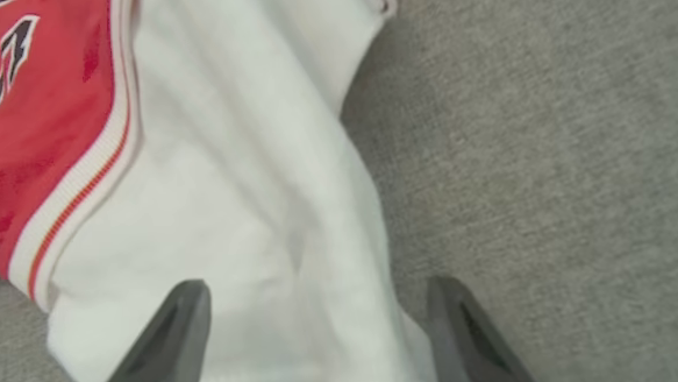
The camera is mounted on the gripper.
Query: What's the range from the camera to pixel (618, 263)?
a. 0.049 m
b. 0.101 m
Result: b
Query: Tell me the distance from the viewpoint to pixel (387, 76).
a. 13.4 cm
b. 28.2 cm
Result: a
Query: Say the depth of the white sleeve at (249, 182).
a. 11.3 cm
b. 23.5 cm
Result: a
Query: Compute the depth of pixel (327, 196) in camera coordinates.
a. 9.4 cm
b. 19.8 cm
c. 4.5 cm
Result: a
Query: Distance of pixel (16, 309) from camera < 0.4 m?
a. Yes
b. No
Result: a
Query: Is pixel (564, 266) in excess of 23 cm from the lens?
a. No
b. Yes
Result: a
